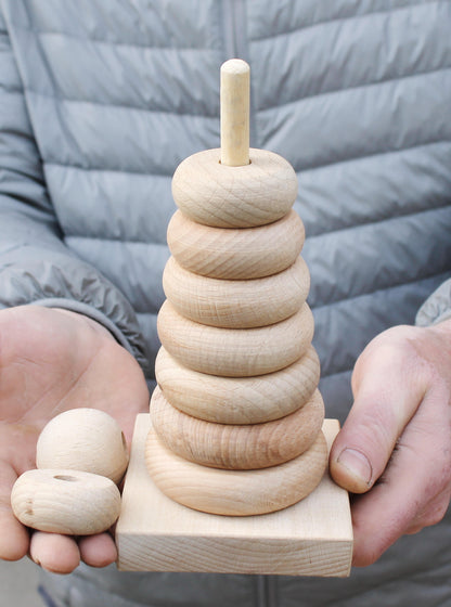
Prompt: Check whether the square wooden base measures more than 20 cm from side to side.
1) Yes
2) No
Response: 2

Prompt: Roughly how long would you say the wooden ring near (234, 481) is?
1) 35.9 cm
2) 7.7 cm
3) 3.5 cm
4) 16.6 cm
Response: 2

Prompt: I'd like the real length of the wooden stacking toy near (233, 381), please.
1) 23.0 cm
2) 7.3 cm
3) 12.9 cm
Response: 1

